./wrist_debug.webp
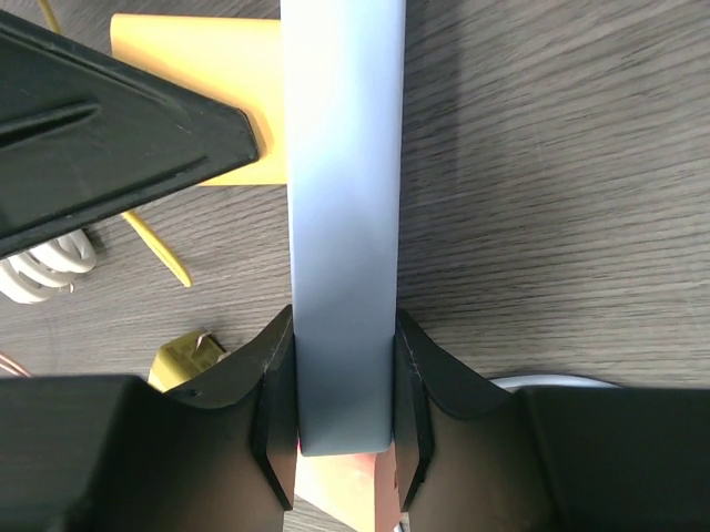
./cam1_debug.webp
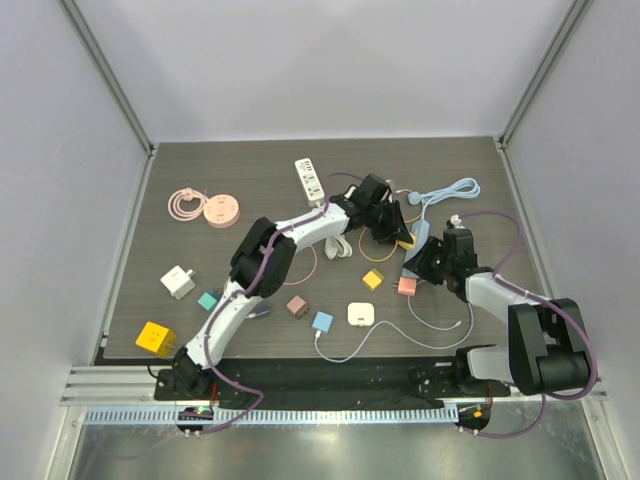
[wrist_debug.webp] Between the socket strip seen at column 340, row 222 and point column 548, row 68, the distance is 0.067 m.
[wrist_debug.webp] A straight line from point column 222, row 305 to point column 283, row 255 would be 0.048 m long.
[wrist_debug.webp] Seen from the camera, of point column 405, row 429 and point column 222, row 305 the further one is point column 222, row 305.
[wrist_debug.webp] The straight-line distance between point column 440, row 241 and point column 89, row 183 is 0.097 m.
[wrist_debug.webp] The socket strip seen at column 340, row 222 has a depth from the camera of 0.104 m.
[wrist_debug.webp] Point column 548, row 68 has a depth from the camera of 0.111 m.
